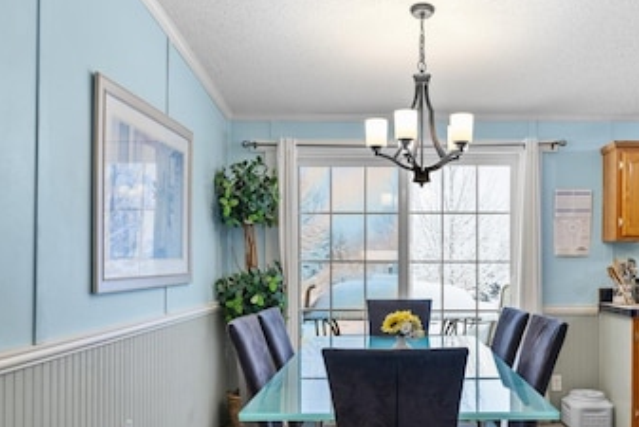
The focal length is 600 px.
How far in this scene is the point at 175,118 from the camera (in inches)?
147

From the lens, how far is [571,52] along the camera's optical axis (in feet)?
12.1

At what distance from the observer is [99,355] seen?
262cm

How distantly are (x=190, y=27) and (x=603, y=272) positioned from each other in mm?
3457

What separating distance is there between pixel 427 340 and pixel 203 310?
5.27 ft

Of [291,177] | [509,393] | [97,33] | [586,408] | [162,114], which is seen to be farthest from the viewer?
[291,177]

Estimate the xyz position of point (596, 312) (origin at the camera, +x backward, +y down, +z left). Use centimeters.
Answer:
(-452, 78, -221)

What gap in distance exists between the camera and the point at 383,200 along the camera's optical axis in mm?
4910

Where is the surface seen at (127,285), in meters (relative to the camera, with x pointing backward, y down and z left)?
(-2.92, 0.34, 0.86)

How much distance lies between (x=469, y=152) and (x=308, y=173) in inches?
51.9

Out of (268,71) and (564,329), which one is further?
(268,71)

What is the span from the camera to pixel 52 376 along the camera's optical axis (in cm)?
224

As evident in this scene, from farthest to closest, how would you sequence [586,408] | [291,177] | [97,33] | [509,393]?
[291,177] → [586,408] → [97,33] → [509,393]

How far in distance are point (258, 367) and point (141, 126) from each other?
1354mm

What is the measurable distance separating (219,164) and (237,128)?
46cm

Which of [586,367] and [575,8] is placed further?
[586,367]

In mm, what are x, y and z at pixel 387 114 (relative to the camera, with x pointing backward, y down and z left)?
(-4894, -775, -565)

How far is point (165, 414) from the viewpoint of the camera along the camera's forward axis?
11.1 feet

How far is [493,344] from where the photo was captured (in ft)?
10.9

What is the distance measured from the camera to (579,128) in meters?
4.73

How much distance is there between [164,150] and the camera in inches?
137

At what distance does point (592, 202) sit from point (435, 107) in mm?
1473

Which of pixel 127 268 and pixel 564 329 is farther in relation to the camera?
pixel 127 268
